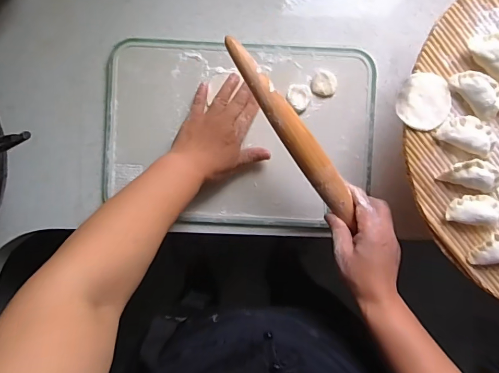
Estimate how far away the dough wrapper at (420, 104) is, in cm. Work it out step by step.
Endpoints: (423, 72), (423, 131)
Real span ≈ 6.3 cm
Span in pixels = 131 − 72 = 59 px
Focal length ≈ 390 px
Depth = focal length × real span ÷ span in pixels = 390 × 6.3 ÷ 59 = 41.6 cm
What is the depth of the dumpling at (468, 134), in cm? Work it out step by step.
Endpoints: (441, 124), (493, 146)
Real span ≈ 6.0 cm
Span in pixels = √((493 − 441)² + (146 − 124)²) = 56 px
Depth = focal length × real span ÷ span in pixels = 390 × 6.0 ÷ 56 = 41.8 cm
